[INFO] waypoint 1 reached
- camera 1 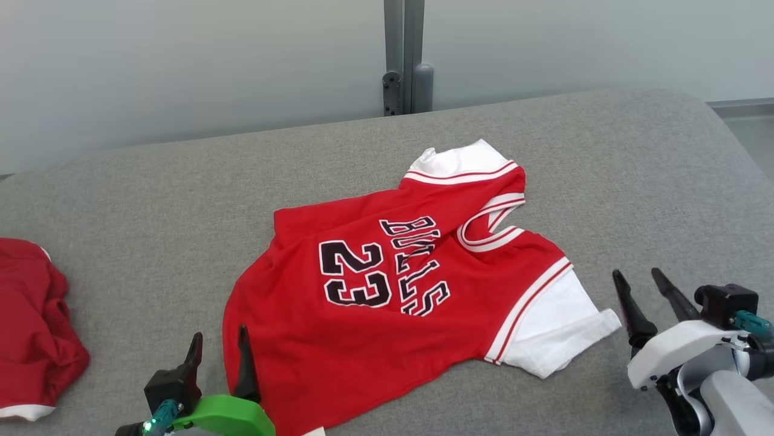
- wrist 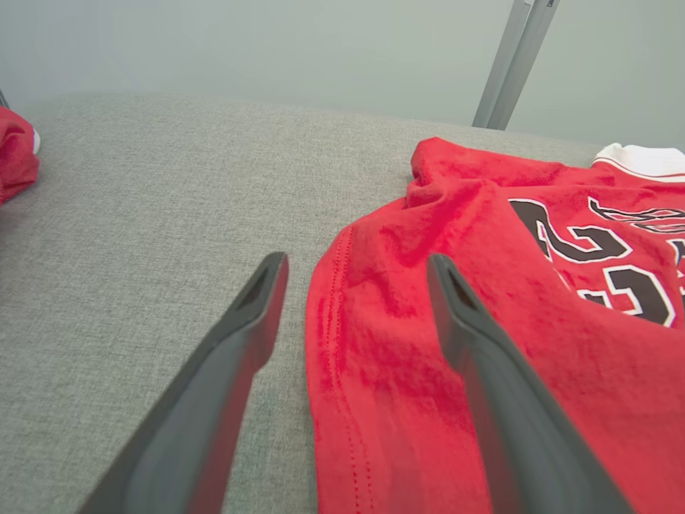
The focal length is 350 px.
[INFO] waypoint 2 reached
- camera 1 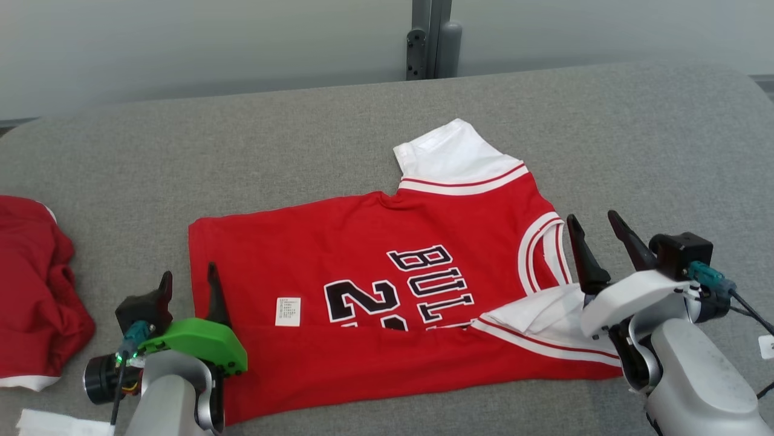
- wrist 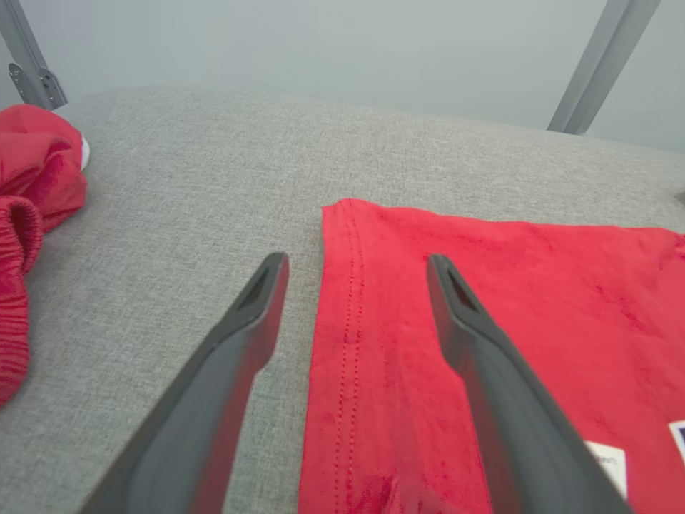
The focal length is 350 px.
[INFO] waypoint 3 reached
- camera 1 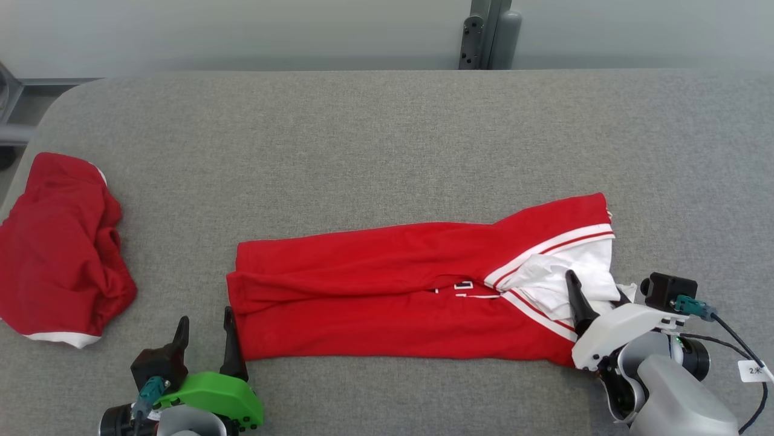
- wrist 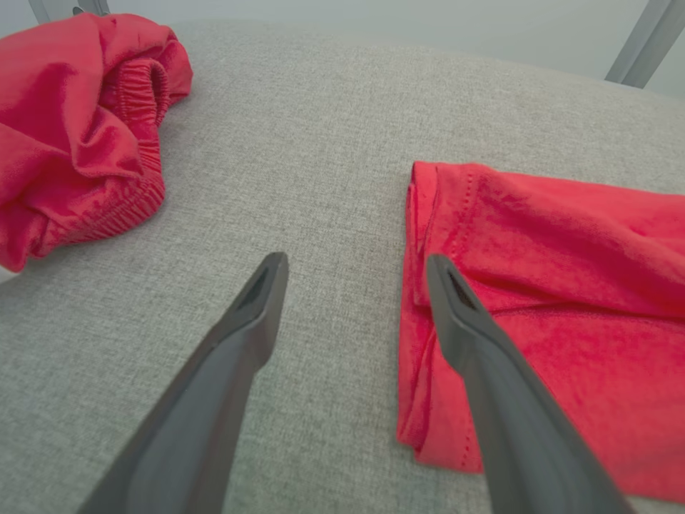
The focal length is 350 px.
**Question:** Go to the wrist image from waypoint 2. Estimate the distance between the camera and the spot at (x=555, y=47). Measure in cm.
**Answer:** 51.7 centimeters.

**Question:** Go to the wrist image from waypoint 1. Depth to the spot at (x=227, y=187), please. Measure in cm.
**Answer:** 24.2 centimeters.

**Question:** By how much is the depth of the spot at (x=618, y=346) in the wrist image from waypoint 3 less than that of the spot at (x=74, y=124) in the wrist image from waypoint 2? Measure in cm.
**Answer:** 15.6 centimeters.

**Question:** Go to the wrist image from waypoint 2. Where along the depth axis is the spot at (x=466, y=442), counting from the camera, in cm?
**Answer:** 12.5 centimeters.

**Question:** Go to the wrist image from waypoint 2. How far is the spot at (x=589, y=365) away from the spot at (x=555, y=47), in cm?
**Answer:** 57.0 centimeters.

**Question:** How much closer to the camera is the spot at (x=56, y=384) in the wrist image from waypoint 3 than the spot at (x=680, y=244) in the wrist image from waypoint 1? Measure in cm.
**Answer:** 9.5 centimeters.

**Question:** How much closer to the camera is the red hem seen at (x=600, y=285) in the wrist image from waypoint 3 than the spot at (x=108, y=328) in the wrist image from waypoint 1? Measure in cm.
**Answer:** 3.0 centimeters.

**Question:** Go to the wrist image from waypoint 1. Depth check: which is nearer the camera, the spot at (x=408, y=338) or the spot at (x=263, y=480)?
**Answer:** The spot at (x=263, y=480).

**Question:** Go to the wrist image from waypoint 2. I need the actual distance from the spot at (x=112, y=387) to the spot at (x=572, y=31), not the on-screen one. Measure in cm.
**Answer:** 69.1 centimeters.

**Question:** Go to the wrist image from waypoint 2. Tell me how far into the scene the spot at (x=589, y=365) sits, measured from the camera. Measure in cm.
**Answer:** 14.8 centimeters.

